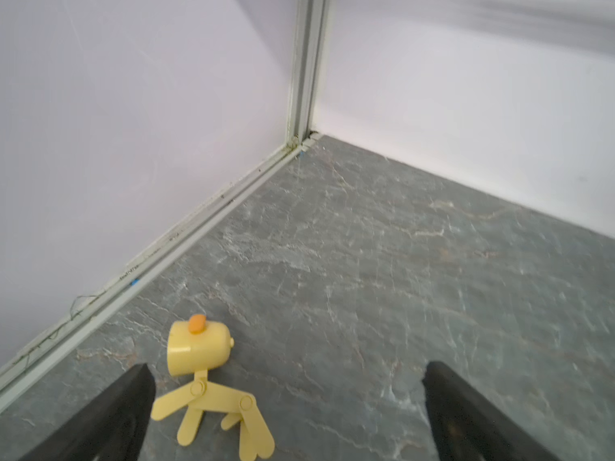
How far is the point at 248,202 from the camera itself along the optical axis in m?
0.330

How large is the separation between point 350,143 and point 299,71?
144mm

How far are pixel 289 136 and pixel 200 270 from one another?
302 mm

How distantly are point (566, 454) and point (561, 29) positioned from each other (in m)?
0.382

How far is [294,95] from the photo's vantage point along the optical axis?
0.441 m

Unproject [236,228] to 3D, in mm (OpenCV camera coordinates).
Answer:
(-80, -3, 298)

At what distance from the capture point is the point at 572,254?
34.3cm

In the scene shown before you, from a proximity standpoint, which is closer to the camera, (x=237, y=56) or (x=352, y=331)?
(x=352, y=331)

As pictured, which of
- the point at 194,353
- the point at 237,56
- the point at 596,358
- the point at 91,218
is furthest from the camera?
the point at 237,56

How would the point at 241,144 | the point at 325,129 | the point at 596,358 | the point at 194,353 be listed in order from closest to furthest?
the point at 194,353 < the point at 596,358 < the point at 241,144 < the point at 325,129

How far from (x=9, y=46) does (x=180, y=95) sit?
0.130m

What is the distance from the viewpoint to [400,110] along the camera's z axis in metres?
0.436

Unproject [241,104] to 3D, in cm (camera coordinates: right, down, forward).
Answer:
(-8.6, -15.3, 34.7)

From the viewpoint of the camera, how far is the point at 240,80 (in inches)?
12.95

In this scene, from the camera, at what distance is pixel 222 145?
0.344 meters

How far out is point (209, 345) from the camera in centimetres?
17.3

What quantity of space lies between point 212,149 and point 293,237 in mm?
147

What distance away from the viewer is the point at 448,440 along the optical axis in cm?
8.7

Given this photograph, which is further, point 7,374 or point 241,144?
point 241,144

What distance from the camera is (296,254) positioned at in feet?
0.932

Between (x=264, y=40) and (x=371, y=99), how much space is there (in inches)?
7.48

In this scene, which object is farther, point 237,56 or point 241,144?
point 241,144

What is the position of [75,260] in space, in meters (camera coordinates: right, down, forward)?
(-0.205, 0.025, 0.223)
